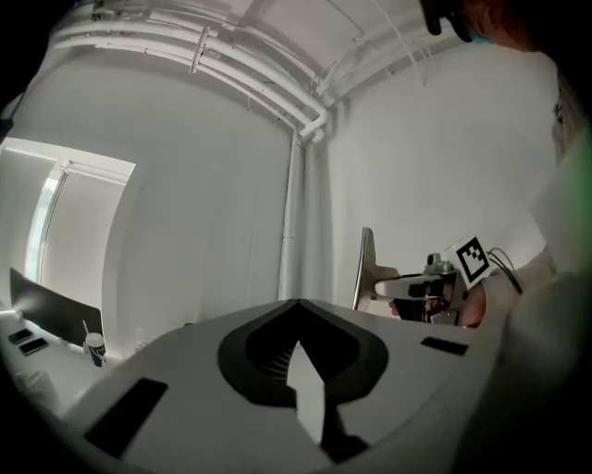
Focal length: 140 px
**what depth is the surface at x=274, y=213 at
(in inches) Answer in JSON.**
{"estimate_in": 34.1}

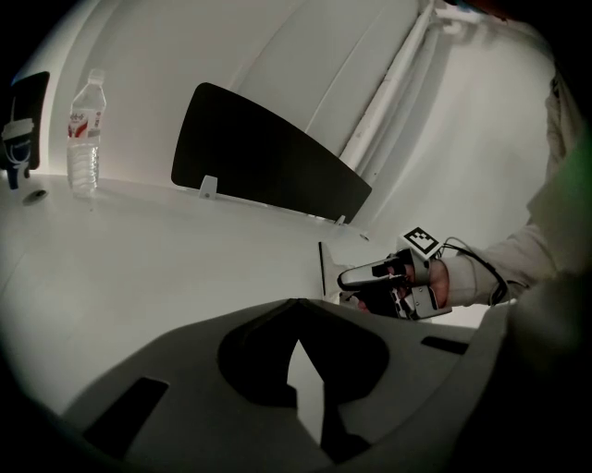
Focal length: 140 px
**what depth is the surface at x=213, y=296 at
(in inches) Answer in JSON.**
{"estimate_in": 5.9}

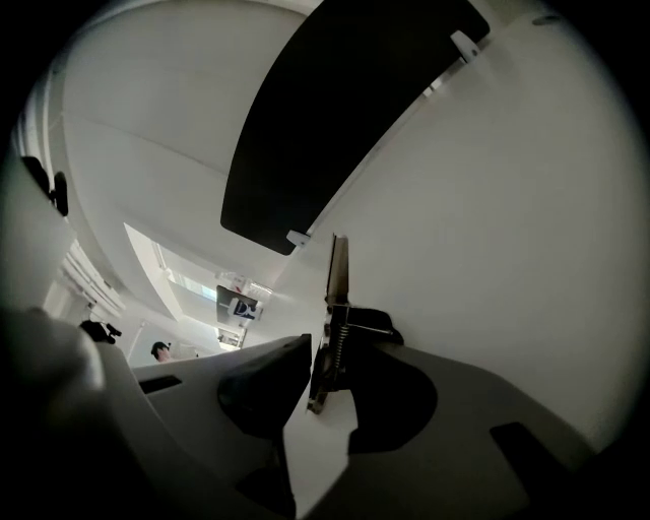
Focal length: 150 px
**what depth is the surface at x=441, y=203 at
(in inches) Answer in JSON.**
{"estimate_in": 4.5}

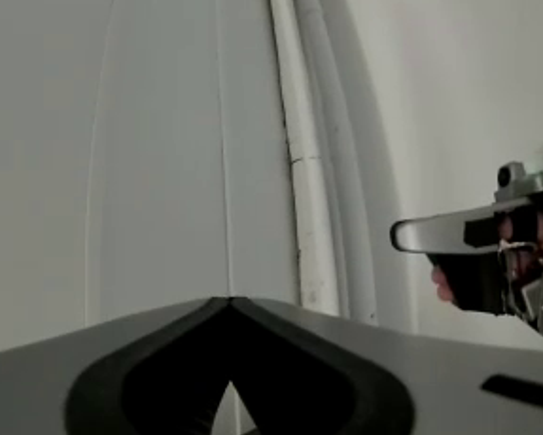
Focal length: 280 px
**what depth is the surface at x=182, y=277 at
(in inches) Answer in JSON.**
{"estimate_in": 21.0}

